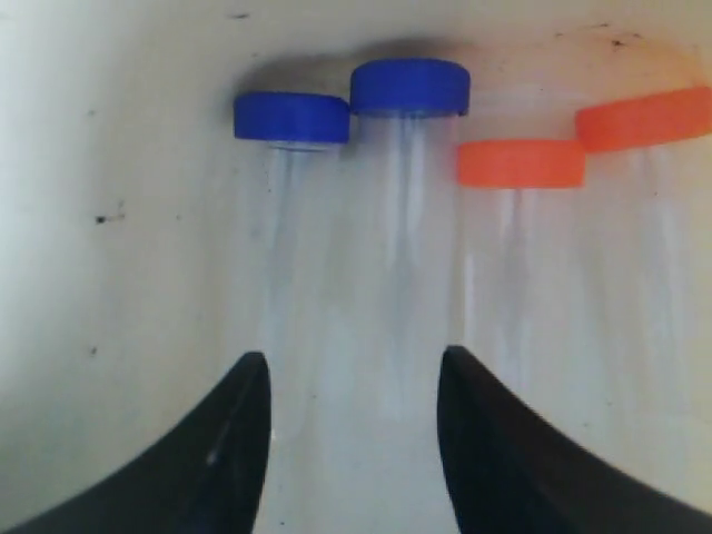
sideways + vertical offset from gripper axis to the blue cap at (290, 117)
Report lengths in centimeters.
Left by 1.6 cm; up by 5.2 cm.

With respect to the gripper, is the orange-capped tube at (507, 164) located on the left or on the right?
Right.

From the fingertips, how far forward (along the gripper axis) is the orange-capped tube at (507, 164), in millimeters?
59 mm.

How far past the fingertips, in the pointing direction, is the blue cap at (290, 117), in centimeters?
4.8 cm.

